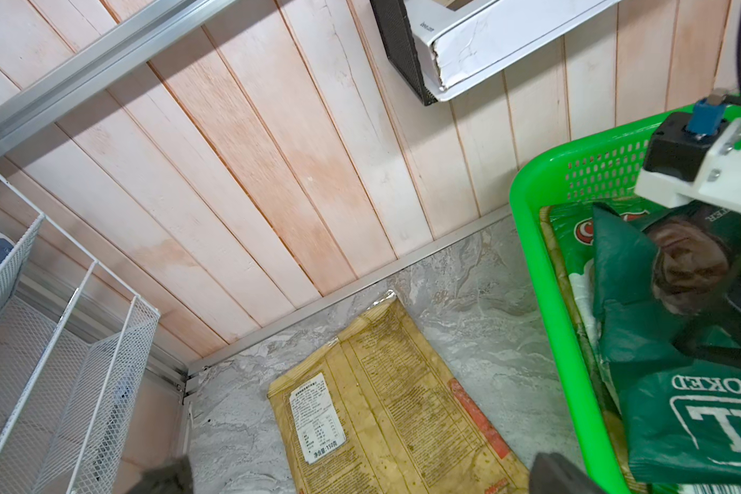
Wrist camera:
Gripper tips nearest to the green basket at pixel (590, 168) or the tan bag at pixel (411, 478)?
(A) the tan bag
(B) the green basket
A
